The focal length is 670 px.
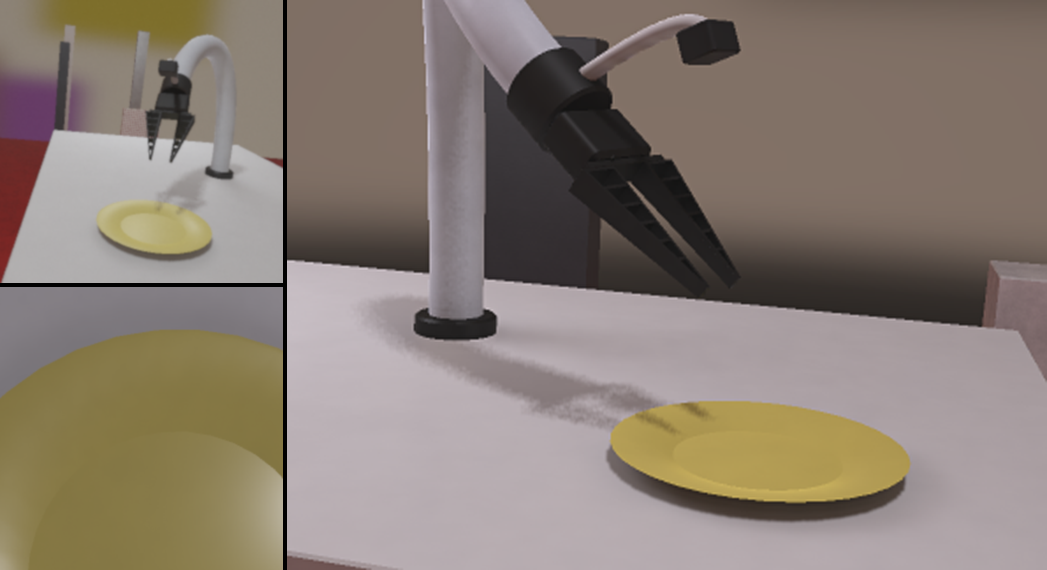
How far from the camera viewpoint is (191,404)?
0.307m

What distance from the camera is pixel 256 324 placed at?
0.328 metres

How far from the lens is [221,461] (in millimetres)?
300

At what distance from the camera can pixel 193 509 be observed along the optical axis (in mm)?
293

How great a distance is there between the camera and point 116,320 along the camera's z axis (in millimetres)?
338

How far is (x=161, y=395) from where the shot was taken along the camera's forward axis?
0.309m
